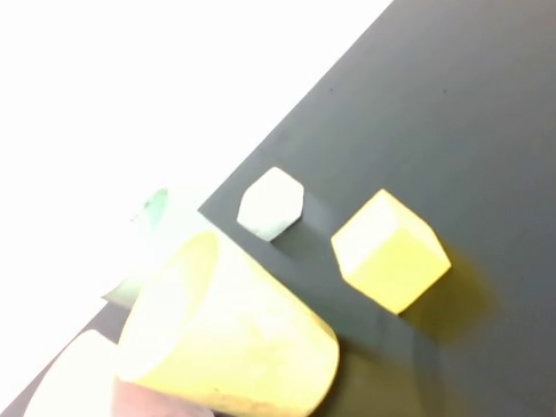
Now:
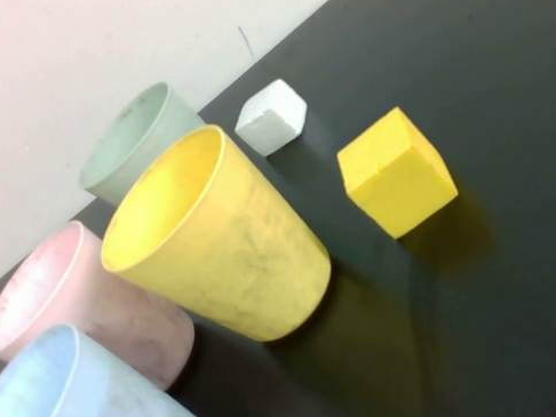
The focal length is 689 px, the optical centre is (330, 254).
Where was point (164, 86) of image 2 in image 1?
[165, 190]
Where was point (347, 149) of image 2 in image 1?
[339, 234]
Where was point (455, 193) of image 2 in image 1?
[449, 265]
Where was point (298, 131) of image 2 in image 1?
[297, 215]
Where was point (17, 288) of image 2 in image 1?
[41, 400]
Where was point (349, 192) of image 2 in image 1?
[345, 276]
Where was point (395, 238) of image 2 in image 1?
[396, 313]
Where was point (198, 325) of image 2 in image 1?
[219, 416]
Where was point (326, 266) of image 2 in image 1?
[334, 347]
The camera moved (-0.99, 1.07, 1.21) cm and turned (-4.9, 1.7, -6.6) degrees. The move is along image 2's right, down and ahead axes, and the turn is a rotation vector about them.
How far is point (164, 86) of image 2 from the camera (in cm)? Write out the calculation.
Match in image 1: (165, 190)
Lens distortion: small
With the camera's turn undone = (165, 190) rotated by (4.9, -1.7, 6.6) degrees = (153, 109)
Parallax in y = 109 - 86 = 23 px
Pixels from centre = 109 - 254 = -145 px
Depth = (focal length * move down - pixels from centre * move ahead) / parallax = (689 * 1.07 - (-145) * 1.21) / 23 = (737.23 - (-175.45)) / 23 = 912.68 / 23 = 39.7 cm
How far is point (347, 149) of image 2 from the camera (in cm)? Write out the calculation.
Match in image 1: (339, 234)
Lens distortion: small
With the camera's turn undone = (339, 234) rotated by (4.9, -1.7, 6.6) degrees = (324, 175)
Parallax in y = 175 - 149 = 26 px
Pixels from centre = 175 - 254 = -79 px
Depth = (focal length * move down - pixels from centre * move ahead) / parallax = (689 * 1.07 - (-79) * 1.21) / 26 = (737.23 - (-95.59)) / 26 = 832.82 / 26 = 32.0 cm
